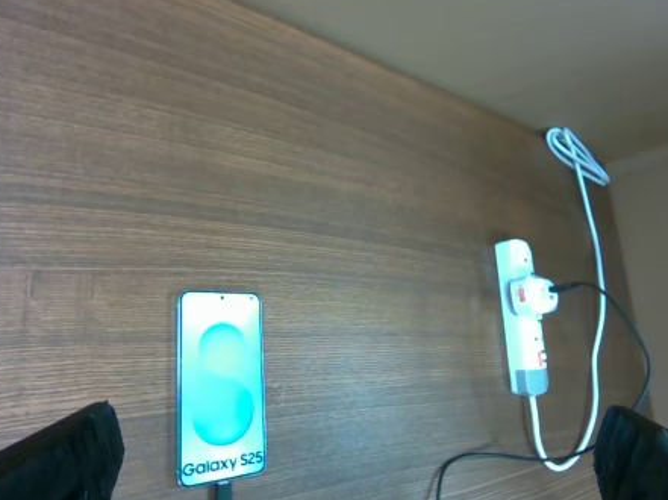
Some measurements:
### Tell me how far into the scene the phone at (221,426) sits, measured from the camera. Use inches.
approximately 14.9 in

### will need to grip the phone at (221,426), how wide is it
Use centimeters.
approximately 6.9 cm

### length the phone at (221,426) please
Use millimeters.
approximately 143 mm

